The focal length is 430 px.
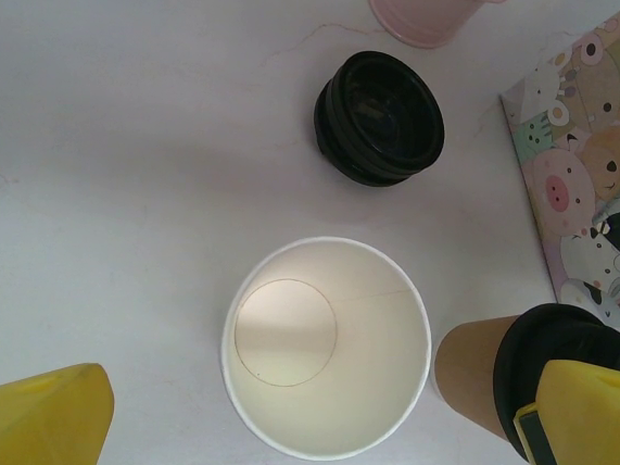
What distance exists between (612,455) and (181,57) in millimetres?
310

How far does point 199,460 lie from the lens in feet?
0.837

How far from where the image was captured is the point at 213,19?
309mm

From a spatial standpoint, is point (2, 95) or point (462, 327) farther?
point (462, 327)

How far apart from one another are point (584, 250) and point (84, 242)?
0.344m

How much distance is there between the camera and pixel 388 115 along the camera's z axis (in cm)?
30.6

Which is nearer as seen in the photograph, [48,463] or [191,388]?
[48,463]

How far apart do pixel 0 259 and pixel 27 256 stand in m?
0.013

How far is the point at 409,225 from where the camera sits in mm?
325

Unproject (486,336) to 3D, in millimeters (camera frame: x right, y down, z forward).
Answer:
(109, 64, 261)

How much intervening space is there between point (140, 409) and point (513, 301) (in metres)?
0.281

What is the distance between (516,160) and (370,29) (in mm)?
167

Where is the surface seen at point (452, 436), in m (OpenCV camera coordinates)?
(0.102, 0.146, 0.304)

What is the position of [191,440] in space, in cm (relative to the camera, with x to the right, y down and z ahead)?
(-7.0, 12.4, 25.6)

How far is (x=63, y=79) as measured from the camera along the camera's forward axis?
0.890ft

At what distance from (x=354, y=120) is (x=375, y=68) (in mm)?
58

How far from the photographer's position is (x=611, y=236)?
0.287 meters

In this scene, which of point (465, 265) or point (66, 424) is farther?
point (465, 265)

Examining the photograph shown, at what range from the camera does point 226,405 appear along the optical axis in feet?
0.869

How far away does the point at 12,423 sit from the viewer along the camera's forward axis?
68 mm

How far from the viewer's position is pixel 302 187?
305 millimetres

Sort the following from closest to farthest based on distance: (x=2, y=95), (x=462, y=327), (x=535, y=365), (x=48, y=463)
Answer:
(x=48, y=463), (x=535, y=365), (x=2, y=95), (x=462, y=327)

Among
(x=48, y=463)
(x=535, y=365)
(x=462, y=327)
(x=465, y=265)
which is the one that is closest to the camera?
(x=48, y=463)
